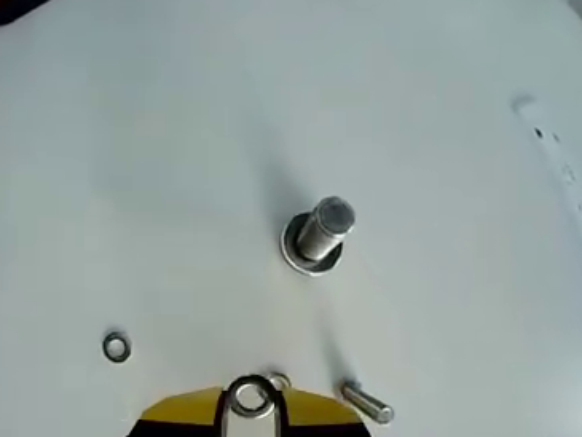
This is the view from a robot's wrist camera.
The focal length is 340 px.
Q1. What's the range from the camera to the large bolt? Tell me briefly.
A1. 15.3 cm or so.

Q2. how far away is point (0, 102) from the camera in this shot
Answer in a sentence.
A2. Point (0, 102) sits about 22.1 cm away.

Q3. How far away from the viewer does point (125, 110) sit? Tell me briefly.
A3. Somewhere near 22.8 cm.

